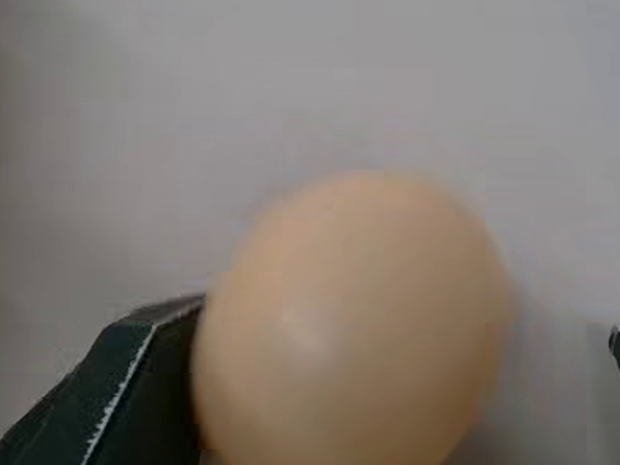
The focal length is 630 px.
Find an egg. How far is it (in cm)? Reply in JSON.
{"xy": [349, 337], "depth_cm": 7.4}
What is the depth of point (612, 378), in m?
0.104
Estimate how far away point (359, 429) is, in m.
0.074
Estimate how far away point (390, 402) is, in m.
0.075
